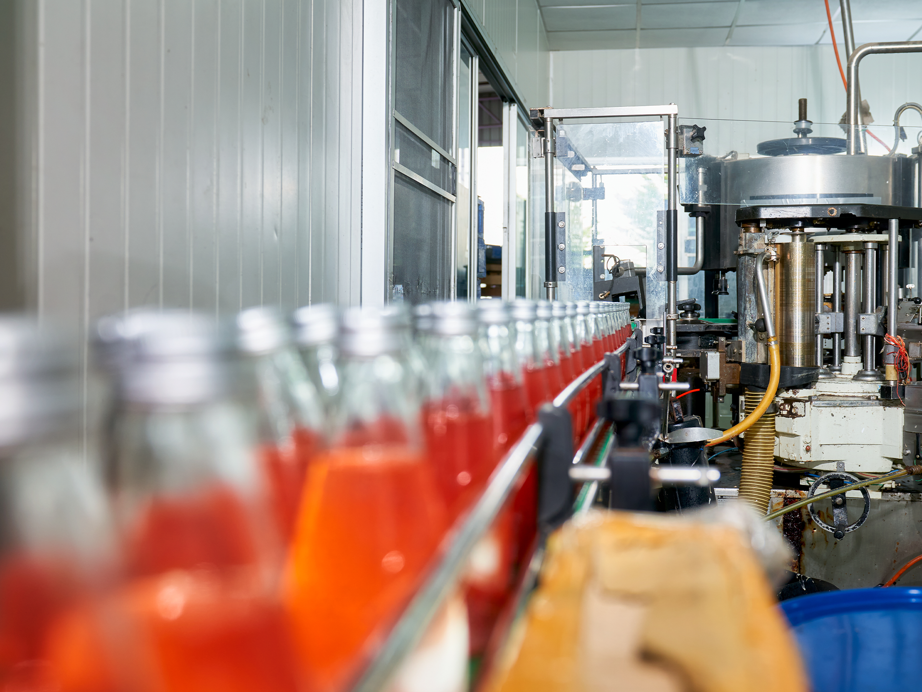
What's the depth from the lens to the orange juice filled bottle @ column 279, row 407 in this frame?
51.2 centimetres

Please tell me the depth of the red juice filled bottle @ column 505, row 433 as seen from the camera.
61.9 centimetres

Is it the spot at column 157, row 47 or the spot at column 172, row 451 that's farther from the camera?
The spot at column 157, row 47

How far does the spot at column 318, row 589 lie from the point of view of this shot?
50.6 centimetres

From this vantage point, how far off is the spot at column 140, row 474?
46.7 centimetres

